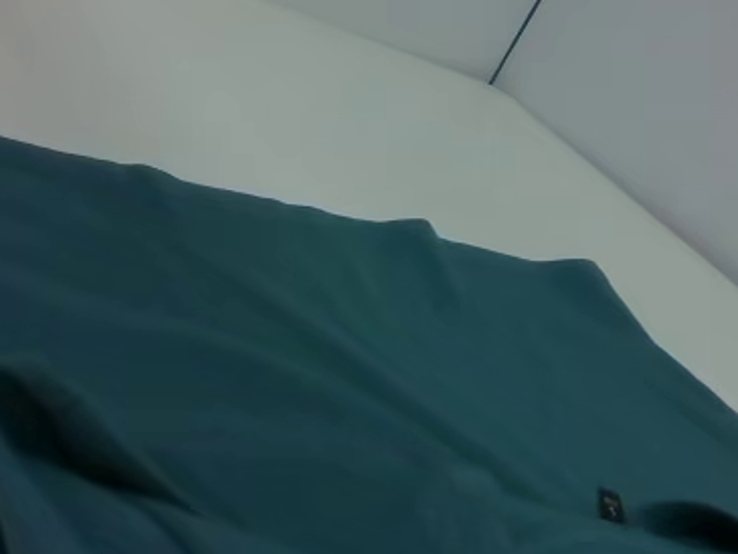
The camera depth at pixel (734,546) is 20.5 inches.
From the camera's viewpoint, the closer of pixel (672,55) and pixel (112,441) is pixel (112,441).
The distance between the lens and pixel (73,162) is 21.5 inches.
The depth of pixel (375,124) is 34.7 inches.
